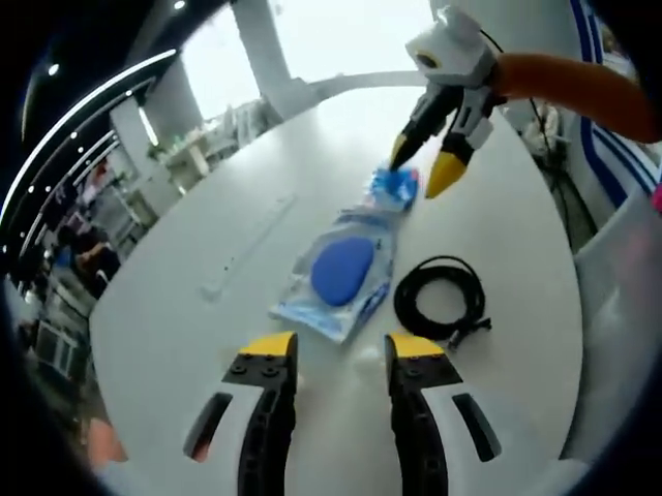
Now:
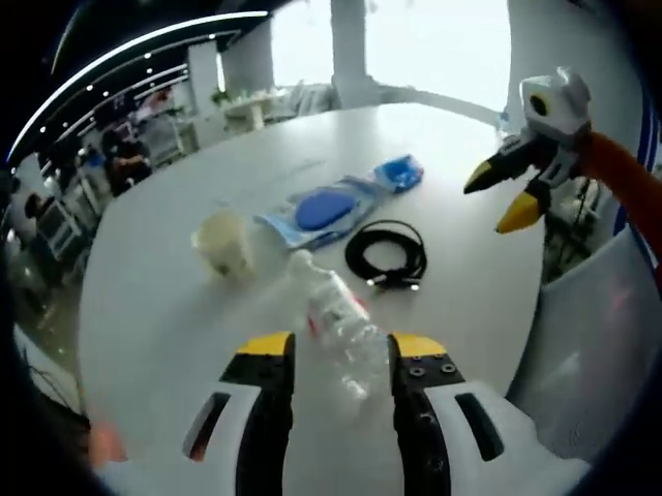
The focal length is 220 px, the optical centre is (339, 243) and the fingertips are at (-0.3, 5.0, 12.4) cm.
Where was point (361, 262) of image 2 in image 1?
[420, 319]
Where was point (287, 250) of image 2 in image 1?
[338, 348]
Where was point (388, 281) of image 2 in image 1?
[460, 336]
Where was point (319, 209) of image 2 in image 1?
[340, 271]
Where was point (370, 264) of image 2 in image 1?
[430, 318]
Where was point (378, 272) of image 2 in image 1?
[445, 327]
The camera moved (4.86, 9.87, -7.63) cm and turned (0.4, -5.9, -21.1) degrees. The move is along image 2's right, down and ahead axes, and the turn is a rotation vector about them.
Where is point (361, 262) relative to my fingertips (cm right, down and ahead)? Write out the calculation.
Match in image 1: (420, 319)
Lens distortion: too large to triangulate
Depth by eye ≈ 29.0 cm
Right of the camera = (x − centre x) × depth / focal length = (361 − 339) × 29.0 / 220 = 2.9 cm
Down from the camera = (y − centre y) × depth / focal length = (262 − 243) × 29.0 / 220 = 2.5 cm
Offset = (right, down, depth) − fingertips = (2.9, 2.5, 29.0) − (-0.3, 5.0, 12.4) = (3.2, -2.5, 16.6) cm
If I closed now, would that point be between the fingertips? no
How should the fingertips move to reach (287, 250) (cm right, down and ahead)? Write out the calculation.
Match in image 1: (338, 348)
Lens distortion: small
Without the rotation = (338, 348) rotated by (-0.4, 5.9, 21.1) degrees = (322, 346)
Shift in y = 346 − 250 = 96 px
Pixels from centre = 346 − 243 = 103 px
Depth = (focal length × move down − pixels from centre × move ahead) / shift = (220 × 9.87 − 103 × (-7.63)) / 96 = (2171.4 − (-785.89)) / 96 = 2957.29 / 96 = 30.8 cm
Right of the camera ≈ -7.5 cm
Down from the camera ≈ 1.0 cm
Offset = (right, down, depth) − fingertips = (-7.5, 1.0, 30.8) − (-0.3, 5.0, 12.4) = (-7.2, -4.0, 18.4) cm
If I closed now, would that point be between the fingertips? no
